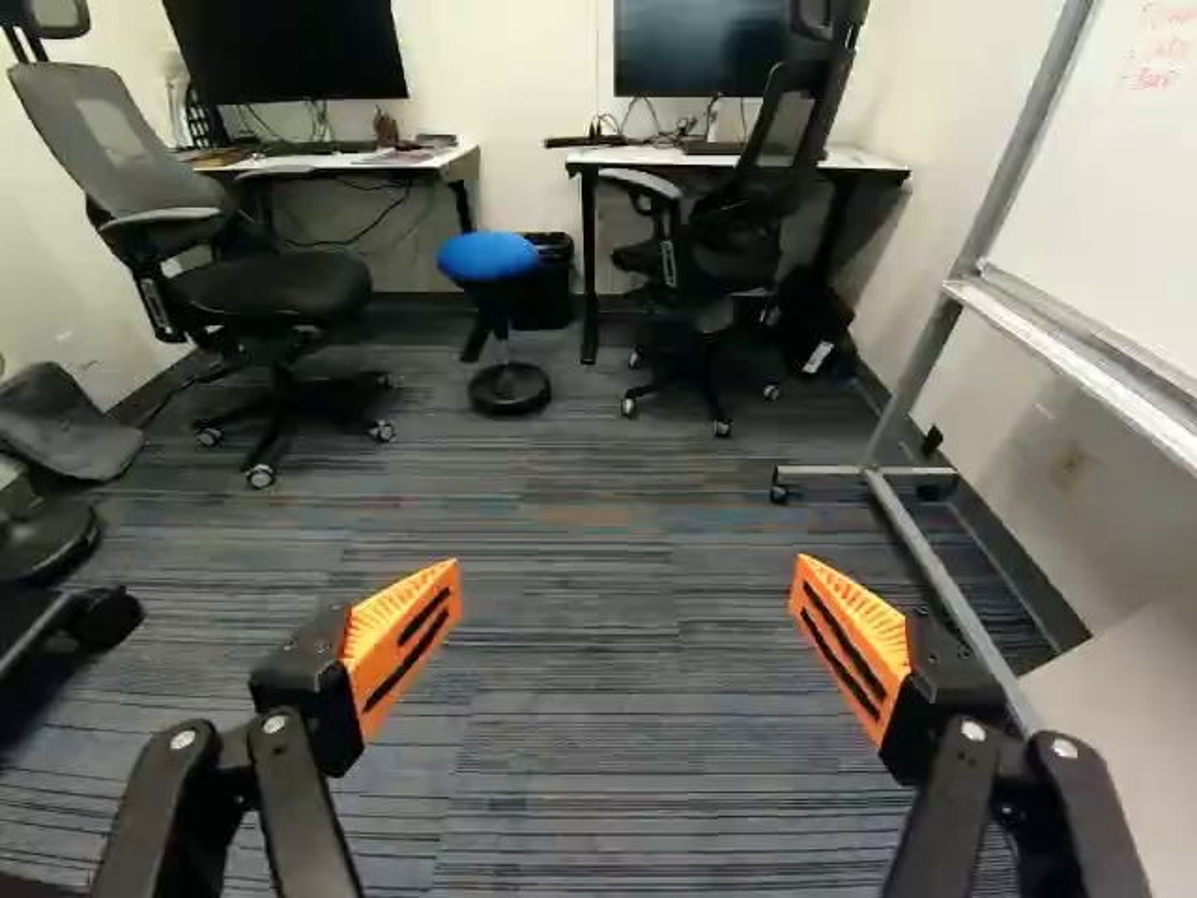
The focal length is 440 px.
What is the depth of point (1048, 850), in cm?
8.9
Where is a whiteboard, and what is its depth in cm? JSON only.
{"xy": [1098, 229], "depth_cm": 66.9}
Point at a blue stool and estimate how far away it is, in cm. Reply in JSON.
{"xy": [489, 262], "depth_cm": 132.4}
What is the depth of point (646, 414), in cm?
173.6
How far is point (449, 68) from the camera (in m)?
1.77
